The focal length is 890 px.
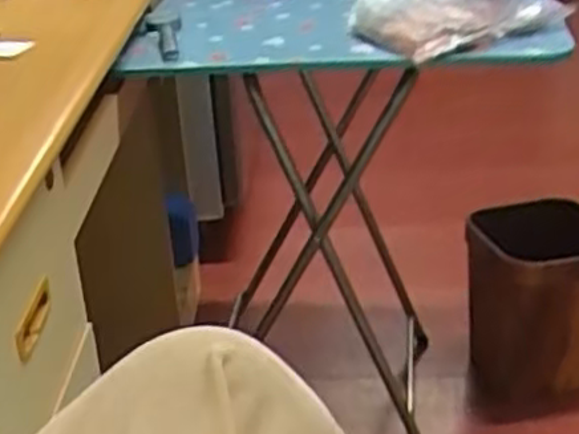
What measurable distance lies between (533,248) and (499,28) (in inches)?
22.32

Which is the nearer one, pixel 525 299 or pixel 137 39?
pixel 137 39

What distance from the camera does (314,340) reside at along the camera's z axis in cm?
179.7

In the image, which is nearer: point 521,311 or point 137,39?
point 137,39

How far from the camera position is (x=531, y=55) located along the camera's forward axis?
1108 mm

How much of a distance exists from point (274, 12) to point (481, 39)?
386 millimetres

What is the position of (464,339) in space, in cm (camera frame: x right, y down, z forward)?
(33.4, 23.5, 172.5)

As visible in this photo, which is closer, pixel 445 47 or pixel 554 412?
pixel 445 47

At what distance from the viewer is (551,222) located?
5.108 feet

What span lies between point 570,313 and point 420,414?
12.53 inches

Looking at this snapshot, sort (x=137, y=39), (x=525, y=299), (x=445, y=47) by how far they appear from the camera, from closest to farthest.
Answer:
(x=445, y=47), (x=137, y=39), (x=525, y=299)

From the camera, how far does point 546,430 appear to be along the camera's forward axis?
1548 mm

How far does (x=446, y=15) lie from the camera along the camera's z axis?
1105 millimetres

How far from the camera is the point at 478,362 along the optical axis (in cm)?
160.5

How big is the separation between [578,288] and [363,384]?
0.444 m

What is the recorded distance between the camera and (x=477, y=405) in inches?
63.09

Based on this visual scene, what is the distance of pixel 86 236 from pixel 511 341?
88.9 cm

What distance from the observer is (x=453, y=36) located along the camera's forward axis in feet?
3.497

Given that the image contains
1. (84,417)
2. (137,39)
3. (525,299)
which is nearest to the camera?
(84,417)

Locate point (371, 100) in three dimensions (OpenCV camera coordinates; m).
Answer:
(0.139, -0.199, 1.532)

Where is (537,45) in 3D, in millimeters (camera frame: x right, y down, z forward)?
(306, -212, 1125)

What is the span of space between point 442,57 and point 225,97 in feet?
2.499

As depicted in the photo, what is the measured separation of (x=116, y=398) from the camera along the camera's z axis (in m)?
0.371
